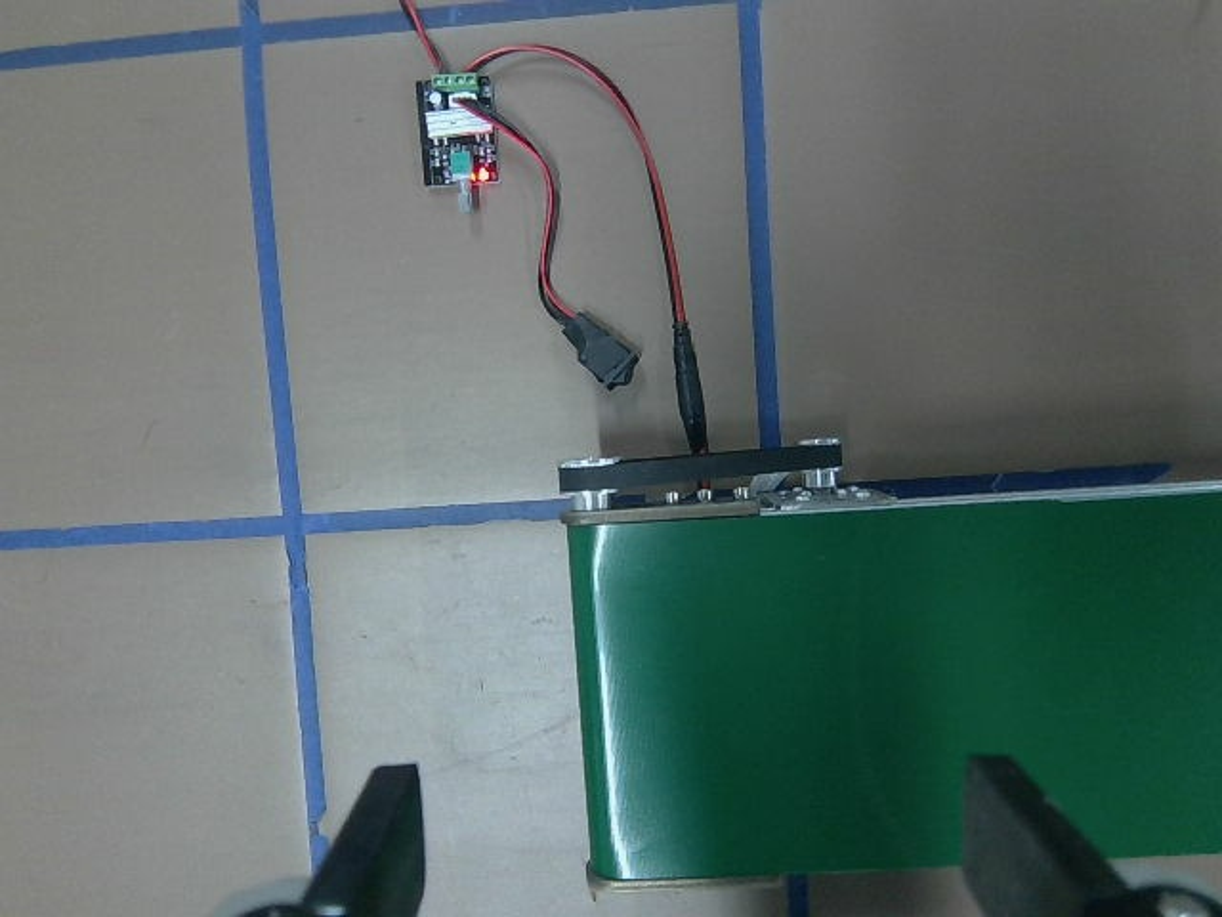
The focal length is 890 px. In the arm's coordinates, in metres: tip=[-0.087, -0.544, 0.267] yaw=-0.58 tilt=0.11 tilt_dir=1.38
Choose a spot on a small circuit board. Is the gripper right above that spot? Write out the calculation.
Small circuit board: pixel (455, 138)
Spot straight below the gripper: (672, 596)
Offset right in the image ≈ -0.096 m
Offset up in the image ≈ 0.209 m
Image right, in the arm's axes = (cos(yaw), sin(yaw)) = (cos(-0.58), sin(-0.58)) = (0.836, -0.548)
Image up, in the arm's axes = (-sin(yaw), cos(yaw)) = (0.548, 0.836)
Move = offset right × image right + offset up × image up = -0.096 × (0.836, -0.548) + 0.209 × (0.548, 0.836) = (0.034, 0.227) m
Target = tip + move = (-0.087, -0.544) + (0.034, 0.227) = (-0.053, -0.317) m
Distance to move = √(0.034² + 0.227²) = 0.230 m
Lined up (within 0.02 m)? 0.230 ≥ 0.02, so no
